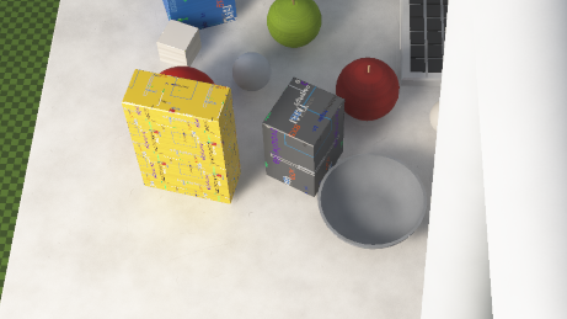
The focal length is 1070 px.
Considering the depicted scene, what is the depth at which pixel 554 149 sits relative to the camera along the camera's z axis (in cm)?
44.2

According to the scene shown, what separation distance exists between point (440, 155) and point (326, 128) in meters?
0.417

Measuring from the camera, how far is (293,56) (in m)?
1.217

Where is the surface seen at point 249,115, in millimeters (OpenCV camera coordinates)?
(-38, -48, 1177)

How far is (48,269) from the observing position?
3.560 ft

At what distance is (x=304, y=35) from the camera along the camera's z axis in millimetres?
1186

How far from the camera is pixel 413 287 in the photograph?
3.489ft

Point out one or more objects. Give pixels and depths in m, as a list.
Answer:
- bowl (372, 201): 1.111 m
- ball (251, 72): 1.159 m
- cube (178, 43): 1.187 m

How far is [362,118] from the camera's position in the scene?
1.143 metres

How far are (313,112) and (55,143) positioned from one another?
299 millimetres

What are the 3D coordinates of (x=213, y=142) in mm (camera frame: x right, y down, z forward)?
(-67, -16, 1019)

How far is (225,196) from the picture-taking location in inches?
43.53

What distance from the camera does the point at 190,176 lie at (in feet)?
3.575
